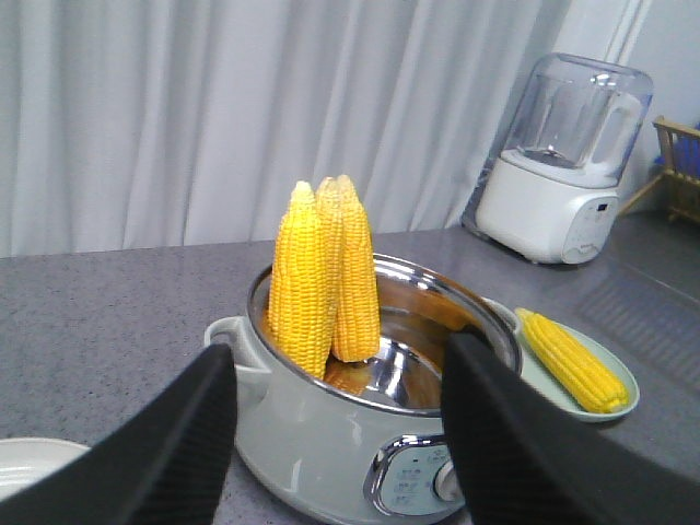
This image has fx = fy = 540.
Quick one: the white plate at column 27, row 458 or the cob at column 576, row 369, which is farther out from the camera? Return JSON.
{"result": "cob"}

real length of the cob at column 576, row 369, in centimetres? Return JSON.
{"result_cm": 18.4}

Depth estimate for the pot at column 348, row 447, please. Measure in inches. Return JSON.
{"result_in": 14.9}

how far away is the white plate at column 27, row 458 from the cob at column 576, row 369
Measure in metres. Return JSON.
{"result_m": 0.562}

